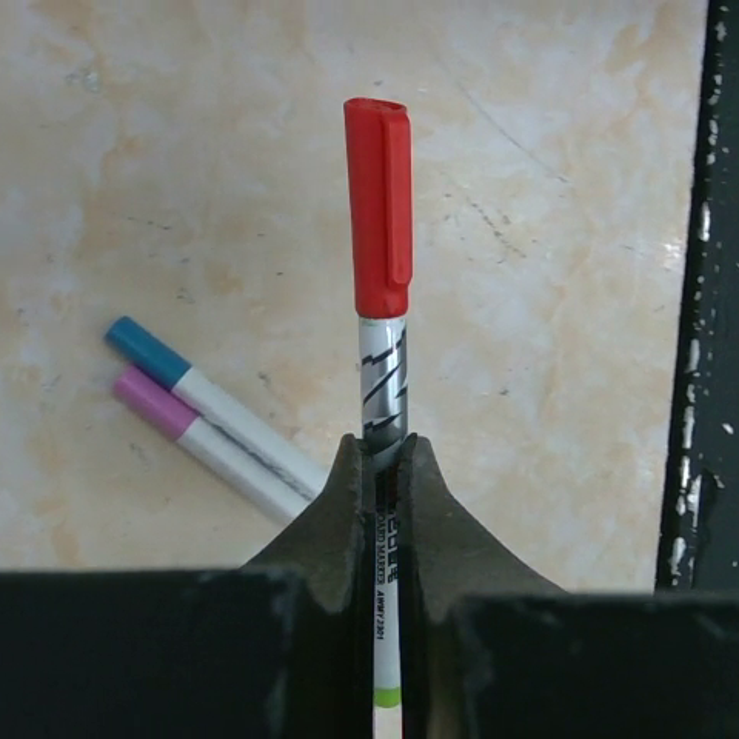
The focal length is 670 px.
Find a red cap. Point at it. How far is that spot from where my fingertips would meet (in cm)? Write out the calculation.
Where the fingertips would meet: at (391, 456), depth: about 14.9 cm
Red cap: at (377, 131), depth: about 11.9 cm
Forward = object depth - fingertip depth = 11.9 - 14.9 = -3.0 cm
Right of the fingertips: about -0.2 cm
Down from the fingertips: about -6.2 cm
Distance = sqrt(forward^2 + right^2 + down^2) = sqrt((-3.0)^2 + (-0.2)^2 + (-6.2)^2) = 6.9 cm
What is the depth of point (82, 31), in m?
0.244
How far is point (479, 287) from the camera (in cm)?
28.4
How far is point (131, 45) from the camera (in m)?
0.249
